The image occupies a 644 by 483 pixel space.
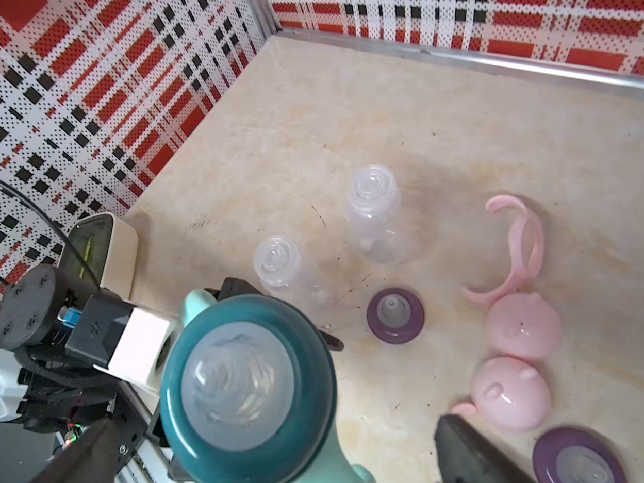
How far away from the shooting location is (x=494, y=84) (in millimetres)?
598

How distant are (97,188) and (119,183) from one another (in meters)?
0.047

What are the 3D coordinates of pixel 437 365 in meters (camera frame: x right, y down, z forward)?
(0.130, 0.134, 0.422)

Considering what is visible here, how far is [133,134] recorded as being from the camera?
687 millimetres

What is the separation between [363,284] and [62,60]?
60.7cm

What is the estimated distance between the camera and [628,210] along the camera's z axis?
46.8cm

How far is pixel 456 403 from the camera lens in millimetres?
402

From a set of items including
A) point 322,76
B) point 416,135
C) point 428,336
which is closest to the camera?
point 428,336

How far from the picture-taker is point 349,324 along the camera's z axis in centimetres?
46.7

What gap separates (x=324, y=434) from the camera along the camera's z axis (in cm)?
12.0

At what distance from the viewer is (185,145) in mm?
725

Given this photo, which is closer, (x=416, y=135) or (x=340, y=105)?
(x=416, y=135)

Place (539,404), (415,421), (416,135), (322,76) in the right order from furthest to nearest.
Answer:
1. (322,76)
2. (416,135)
3. (415,421)
4. (539,404)

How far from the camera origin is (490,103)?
0.583m

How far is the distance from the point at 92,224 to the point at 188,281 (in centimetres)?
21.7

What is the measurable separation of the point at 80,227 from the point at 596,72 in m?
0.873

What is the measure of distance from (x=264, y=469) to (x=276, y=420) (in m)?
0.014

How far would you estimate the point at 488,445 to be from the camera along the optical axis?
85 mm

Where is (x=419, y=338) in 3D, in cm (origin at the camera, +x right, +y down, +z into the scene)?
(11.5, 11.1, 44.1)

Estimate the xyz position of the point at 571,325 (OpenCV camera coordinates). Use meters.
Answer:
(0.266, 0.086, 0.419)

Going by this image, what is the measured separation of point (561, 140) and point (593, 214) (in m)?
0.111

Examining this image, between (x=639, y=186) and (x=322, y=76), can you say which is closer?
(x=639, y=186)
